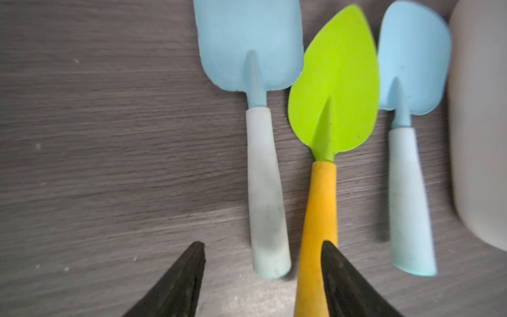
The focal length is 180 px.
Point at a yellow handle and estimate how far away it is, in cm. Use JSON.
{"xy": [321, 221], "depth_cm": 11.6}
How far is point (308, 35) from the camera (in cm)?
14.1
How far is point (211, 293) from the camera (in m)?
0.123
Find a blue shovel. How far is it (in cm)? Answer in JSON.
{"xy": [250, 32], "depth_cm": 12.1}
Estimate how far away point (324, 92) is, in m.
0.135
